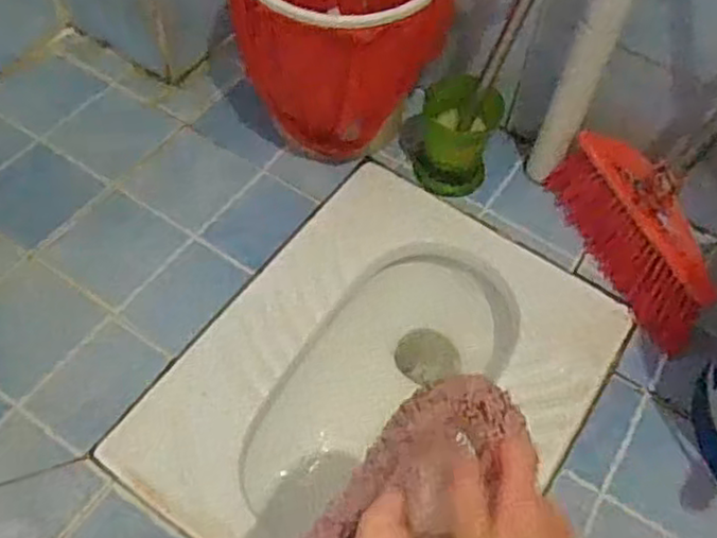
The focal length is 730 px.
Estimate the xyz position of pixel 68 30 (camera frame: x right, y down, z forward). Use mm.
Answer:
(-465, -383, 1164)

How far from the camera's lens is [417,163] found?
105.4 centimetres

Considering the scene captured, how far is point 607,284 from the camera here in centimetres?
97.0

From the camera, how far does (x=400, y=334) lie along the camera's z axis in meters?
1.09

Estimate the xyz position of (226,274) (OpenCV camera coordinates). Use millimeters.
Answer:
(-171, 6, 956)

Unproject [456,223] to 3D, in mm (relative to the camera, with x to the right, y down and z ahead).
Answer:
(138, -64, 1024)

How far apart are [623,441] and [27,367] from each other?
0.71 meters

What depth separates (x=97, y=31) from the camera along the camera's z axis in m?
1.14

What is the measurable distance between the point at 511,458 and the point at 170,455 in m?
0.50

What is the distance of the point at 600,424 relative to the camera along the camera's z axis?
0.89 meters

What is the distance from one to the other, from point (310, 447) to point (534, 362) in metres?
0.30

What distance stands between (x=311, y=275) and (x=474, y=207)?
0.26m

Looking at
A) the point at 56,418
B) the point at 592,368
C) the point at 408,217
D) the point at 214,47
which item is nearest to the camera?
the point at 56,418

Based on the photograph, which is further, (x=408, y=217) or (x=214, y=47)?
(x=214, y=47)

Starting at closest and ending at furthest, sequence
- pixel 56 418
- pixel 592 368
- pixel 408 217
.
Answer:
pixel 56 418
pixel 592 368
pixel 408 217

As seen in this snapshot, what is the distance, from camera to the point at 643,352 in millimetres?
924

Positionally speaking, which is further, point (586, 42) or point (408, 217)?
point (408, 217)

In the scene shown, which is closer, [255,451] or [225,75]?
[255,451]

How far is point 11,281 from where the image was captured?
0.93 metres

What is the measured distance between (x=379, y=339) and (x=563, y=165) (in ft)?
1.20

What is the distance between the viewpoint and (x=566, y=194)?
40.21 inches

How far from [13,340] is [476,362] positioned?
23.80 inches

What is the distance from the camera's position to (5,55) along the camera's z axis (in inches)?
44.12
